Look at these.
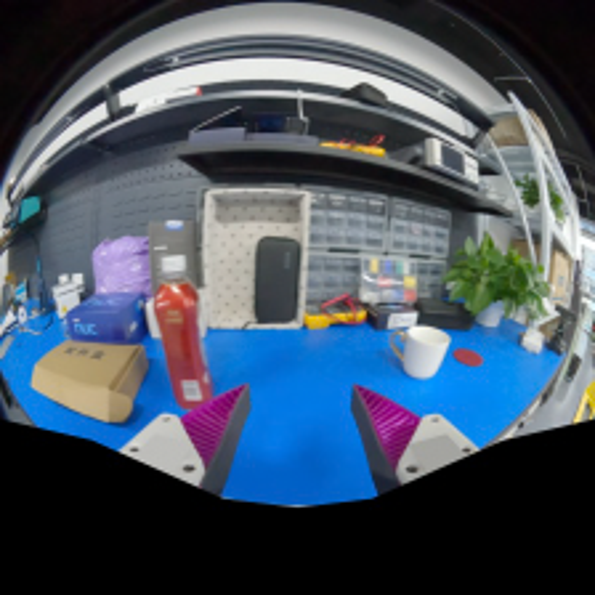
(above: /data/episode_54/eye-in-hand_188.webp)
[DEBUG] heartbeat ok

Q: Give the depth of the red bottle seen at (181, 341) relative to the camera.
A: 25.8 cm
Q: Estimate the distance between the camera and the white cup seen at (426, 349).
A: 35.4 cm
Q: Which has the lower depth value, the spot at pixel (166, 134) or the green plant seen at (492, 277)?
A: the green plant seen at (492, 277)
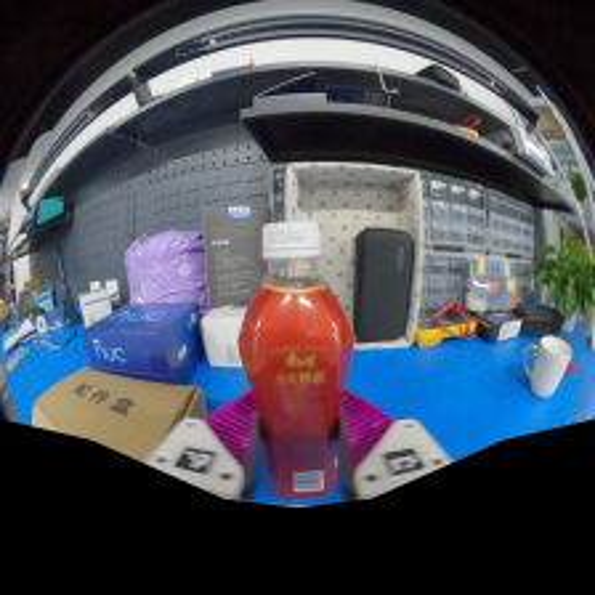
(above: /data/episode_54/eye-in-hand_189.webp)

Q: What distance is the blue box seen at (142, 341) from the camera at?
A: 27.0 cm
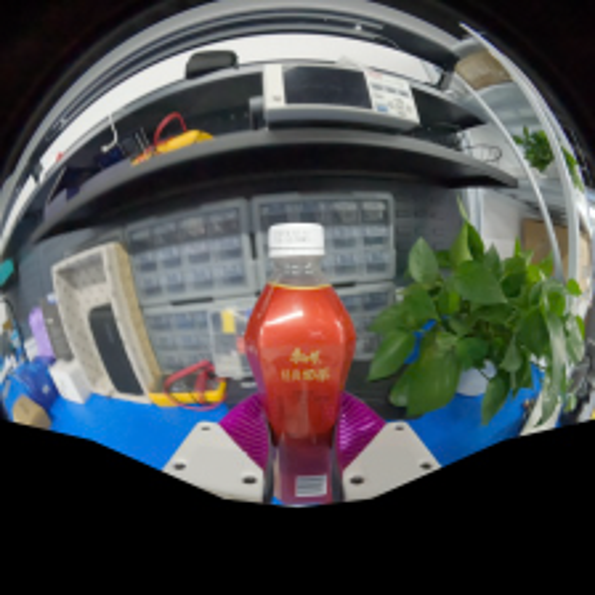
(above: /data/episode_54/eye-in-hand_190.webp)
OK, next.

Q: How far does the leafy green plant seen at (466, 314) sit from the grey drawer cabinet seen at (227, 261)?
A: 41.5 cm
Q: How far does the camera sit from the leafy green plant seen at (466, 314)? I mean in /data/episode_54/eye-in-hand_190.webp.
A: 26.6 cm
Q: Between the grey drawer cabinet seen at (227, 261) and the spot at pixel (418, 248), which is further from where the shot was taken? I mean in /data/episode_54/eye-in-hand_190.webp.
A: the grey drawer cabinet seen at (227, 261)
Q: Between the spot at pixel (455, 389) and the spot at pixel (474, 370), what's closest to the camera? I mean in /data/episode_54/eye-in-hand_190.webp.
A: the spot at pixel (455, 389)
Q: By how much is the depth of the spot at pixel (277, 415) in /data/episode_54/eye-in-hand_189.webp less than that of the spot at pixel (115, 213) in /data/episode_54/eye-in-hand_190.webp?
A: 37.8 cm
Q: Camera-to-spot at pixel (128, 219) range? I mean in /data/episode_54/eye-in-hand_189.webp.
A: 66.2 cm
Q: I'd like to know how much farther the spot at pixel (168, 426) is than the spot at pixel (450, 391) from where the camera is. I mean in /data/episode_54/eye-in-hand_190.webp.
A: 13.4 cm
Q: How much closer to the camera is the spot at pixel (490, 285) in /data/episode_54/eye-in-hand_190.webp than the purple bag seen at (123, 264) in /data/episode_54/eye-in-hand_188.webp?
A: 28.5 cm
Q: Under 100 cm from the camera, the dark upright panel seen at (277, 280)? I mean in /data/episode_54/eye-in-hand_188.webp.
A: yes
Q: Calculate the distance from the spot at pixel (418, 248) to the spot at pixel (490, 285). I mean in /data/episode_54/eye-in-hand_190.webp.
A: 12.6 cm
